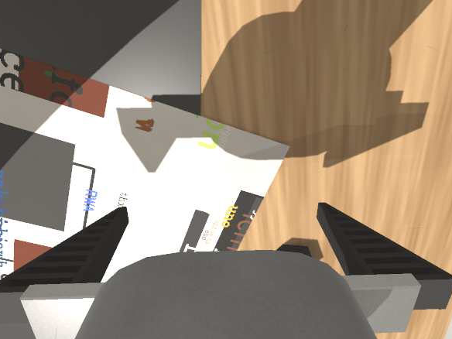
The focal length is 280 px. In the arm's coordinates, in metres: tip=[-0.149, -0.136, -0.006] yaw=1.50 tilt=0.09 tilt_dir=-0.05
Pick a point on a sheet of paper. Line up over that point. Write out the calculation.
Sheet of paper: pixel (105, 163)
Spot straight below the gripper: (223, 181)
Offset right in the picture ≈ -0.069 m
Offset up in the picture ≈ 0.014 m
Picture right, in the arm's axes = (cos(yaw), sin(yaw)) = (cos(1.50), sin(1.50)) = (0.071, 0.997)
Picture up, in the arm's axes = (-sin(yaw), cos(yaw)) = (-0.997, 0.071)
Move = offset right * picture right + offset up * picture up = -0.069 * (0.071, 0.997) + 0.014 * (-0.997, 0.071) = (-0.019, -0.068) m
New position = tip + move = (-0.149, -0.136) + (-0.019, -0.068) = (-0.168, -0.204) m
Length of the move = sqrt((-0.019)^2 + (-0.068)^2) = 0.071 m
Lined up before moving (within 0.02 m)? 0.071 >= 0.02, so no
